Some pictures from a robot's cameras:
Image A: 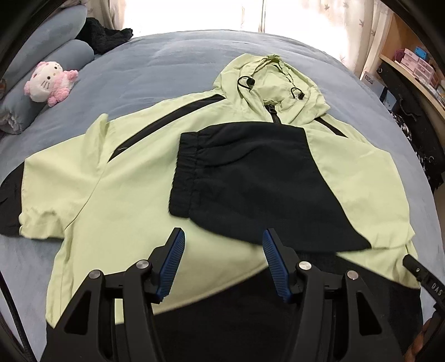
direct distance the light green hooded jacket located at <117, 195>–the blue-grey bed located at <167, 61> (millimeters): 455
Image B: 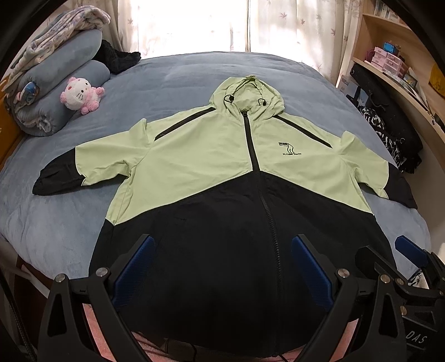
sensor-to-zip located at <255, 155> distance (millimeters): 376
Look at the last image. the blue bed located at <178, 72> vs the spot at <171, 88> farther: blue bed located at <178, 72>
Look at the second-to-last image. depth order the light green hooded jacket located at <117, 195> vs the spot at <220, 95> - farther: spot at <220, 95>
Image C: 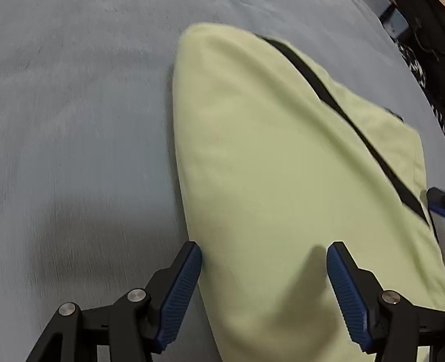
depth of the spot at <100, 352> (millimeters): 96
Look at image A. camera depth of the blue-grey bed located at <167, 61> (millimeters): 393
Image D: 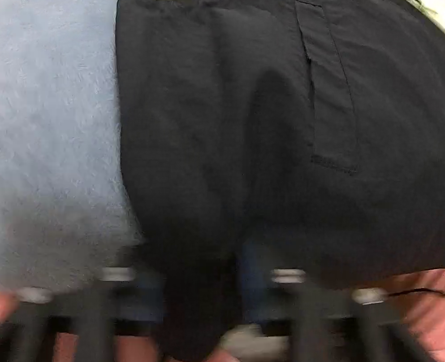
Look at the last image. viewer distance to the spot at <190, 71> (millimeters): 119
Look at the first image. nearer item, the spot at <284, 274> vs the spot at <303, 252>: spot at <284, 274>
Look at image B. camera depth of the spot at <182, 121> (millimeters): 436
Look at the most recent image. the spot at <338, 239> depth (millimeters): 119
